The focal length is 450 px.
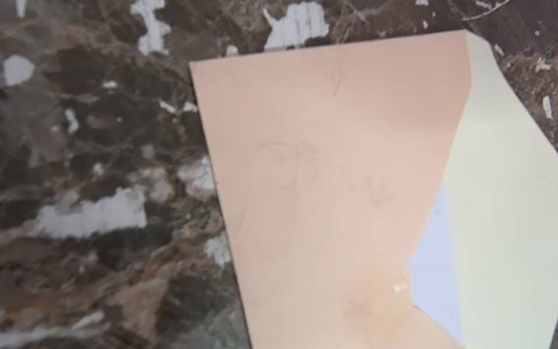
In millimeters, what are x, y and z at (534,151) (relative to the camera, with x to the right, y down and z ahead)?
(123, -10, 206)

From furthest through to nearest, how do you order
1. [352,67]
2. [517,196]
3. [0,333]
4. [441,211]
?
1. [517,196]
2. [441,211]
3. [352,67]
4. [0,333]

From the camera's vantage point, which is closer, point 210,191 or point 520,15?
point 210,191

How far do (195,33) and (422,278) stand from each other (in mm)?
113

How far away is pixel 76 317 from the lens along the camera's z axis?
4.39 inches

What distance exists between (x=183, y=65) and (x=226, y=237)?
0.046 meters

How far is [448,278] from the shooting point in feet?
0.571

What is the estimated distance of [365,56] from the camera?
156mm

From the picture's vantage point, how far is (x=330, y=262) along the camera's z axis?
5.77 inches

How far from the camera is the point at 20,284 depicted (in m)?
0.106

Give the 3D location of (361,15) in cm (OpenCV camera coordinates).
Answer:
(2.9, -5.1, 15.7)

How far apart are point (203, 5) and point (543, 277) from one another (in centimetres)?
19.3

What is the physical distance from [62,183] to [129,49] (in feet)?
0.114

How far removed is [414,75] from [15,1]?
0.401 ft

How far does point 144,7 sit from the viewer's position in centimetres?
12.2

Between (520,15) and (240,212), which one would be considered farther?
(520,15)

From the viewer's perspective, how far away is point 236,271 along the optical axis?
0.131m

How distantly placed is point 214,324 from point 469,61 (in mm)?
136

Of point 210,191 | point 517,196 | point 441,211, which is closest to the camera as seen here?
point 210,191

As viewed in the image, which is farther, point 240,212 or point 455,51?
point 455,51

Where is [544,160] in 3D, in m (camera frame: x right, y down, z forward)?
(0.130, -0.006, 0.211)

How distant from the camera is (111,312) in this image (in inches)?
4.54

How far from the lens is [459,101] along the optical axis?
177 millimetres
